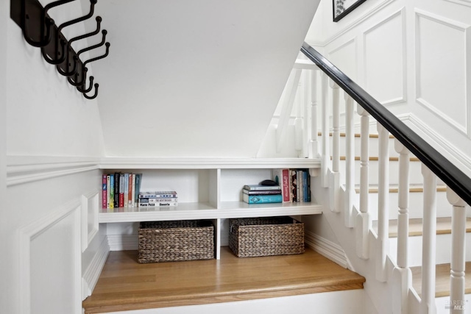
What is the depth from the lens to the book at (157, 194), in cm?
179.1
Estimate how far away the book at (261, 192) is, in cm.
190.5
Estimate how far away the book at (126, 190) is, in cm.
175.2
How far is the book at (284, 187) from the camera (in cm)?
191.2
